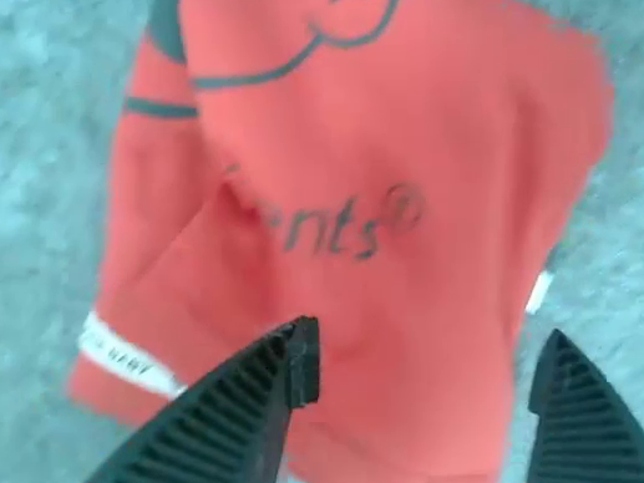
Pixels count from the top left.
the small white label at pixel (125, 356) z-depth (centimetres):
18
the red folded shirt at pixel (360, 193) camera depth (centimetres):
17
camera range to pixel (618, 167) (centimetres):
21
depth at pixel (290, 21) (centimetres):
16
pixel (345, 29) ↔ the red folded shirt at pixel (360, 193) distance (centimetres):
5
